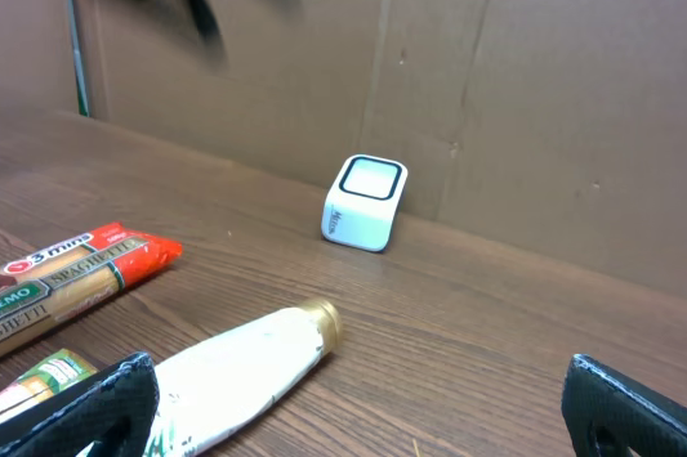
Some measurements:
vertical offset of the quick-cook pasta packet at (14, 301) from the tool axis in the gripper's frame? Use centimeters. down 11.6 cm
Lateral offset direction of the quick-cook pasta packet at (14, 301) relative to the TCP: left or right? left
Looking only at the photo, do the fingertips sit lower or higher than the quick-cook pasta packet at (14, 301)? lower
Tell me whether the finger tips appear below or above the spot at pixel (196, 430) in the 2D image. above
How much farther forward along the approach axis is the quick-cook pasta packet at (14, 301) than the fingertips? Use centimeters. about 19.1 cm
